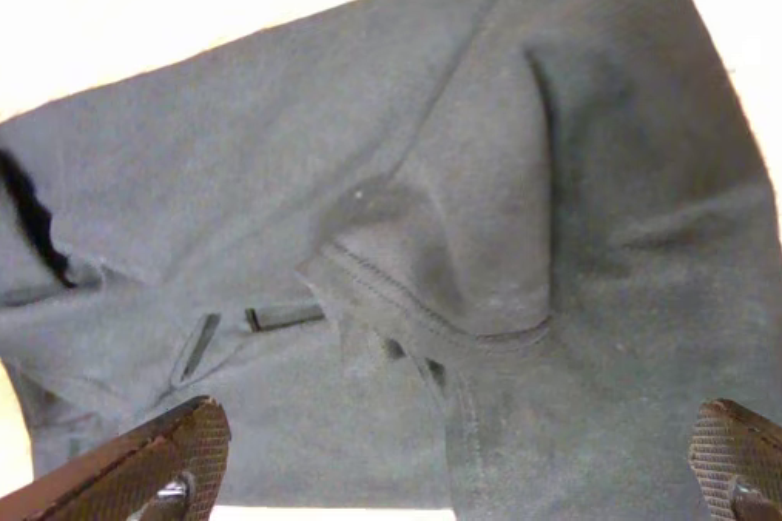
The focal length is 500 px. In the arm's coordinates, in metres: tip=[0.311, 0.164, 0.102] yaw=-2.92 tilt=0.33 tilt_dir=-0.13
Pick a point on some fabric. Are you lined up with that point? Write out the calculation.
Fabric: pixel (414, 211)
Spot straight below the gripper: (544, 255)
Error right in the image: about -0.051 m
Error up in the image: about 0.013 m
Image right, in the arm's axes = (cos(yaw), sin(yaw)) = (cos(-2.92), sin(-2.92)) = (-0.976, -0.220)
Image up, in the arm's axes = (-sin(yaw), cos(yaw)) = (0.220, -0.976)
Move = error right * image right + error up * image up = -0.051 * (-0.976, -0.220) + 0.013 * (0.220, -0.976) = (0.053, -0.001) m
New position = tip + move = (0.311, 0.164) + (0.053, -0.001) = (0.364, 0.163) m
Distance to move = sqrt(0.053^2 + (-0.001)^2) = 0.053 m
Lined up (within 0.02 m)? 0.053 >= 0.02, so no
